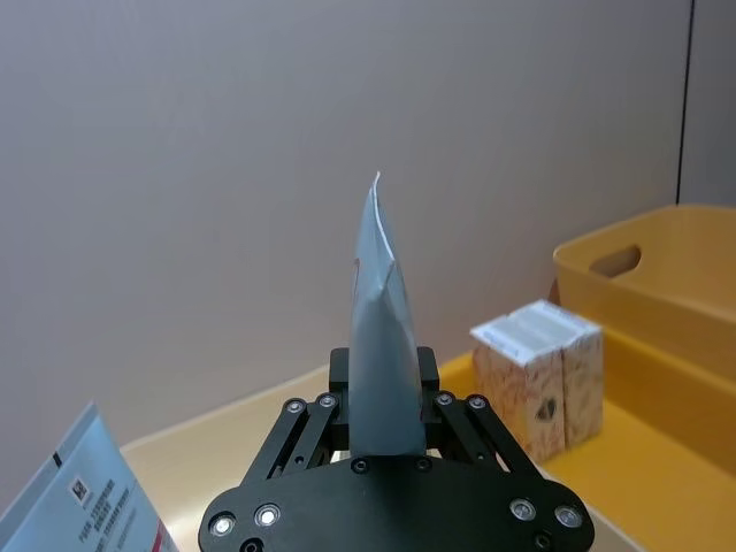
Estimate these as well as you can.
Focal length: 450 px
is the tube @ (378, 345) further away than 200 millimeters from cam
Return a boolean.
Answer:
False
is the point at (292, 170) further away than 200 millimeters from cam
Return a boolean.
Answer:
True
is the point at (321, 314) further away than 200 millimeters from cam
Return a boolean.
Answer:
True
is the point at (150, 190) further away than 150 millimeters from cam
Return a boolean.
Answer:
True
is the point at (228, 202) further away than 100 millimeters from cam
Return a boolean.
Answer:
True
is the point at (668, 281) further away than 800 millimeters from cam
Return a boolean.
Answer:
False
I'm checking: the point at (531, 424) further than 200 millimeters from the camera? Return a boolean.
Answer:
True
